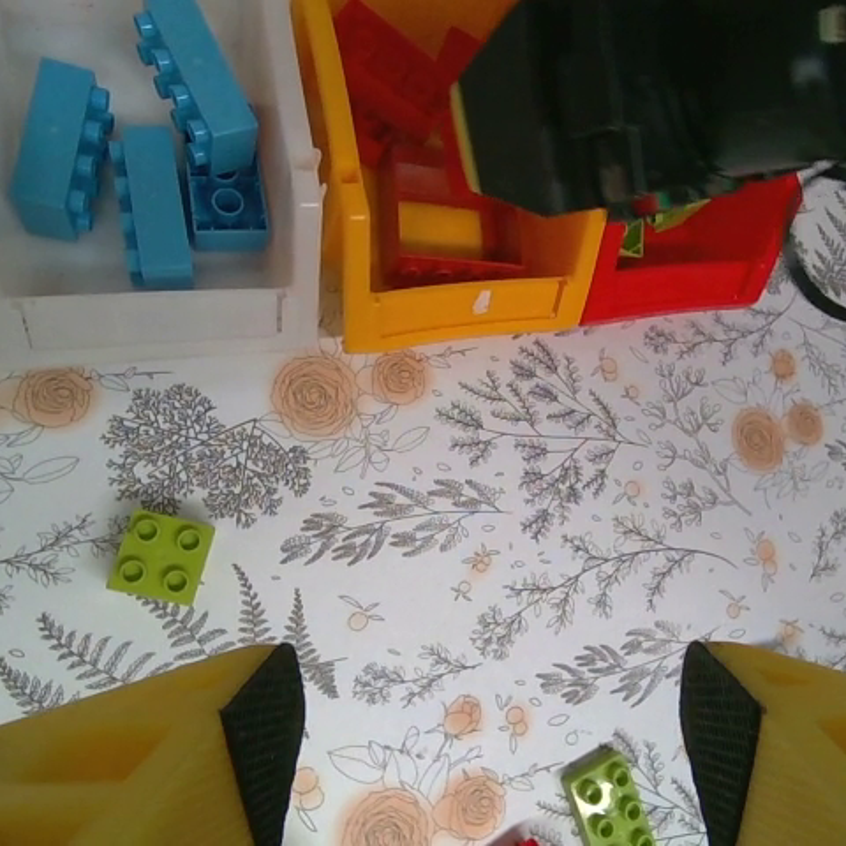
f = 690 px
is the green brick near x=161, y=559 less than 80 mm across
True or false?
true
With respect to the blue brick near x=55, y=180, what is the relative position of the green brick near x=161, y=559 along the camera's left/right, up/down and forward/back axes? (in mm) Positive means left and down and forward.
[-43, +147, -2]
Compared to the blue lego near x=161, y=263, which way vertically is the green brick near x=161, y=559 in the image, down or up?
down
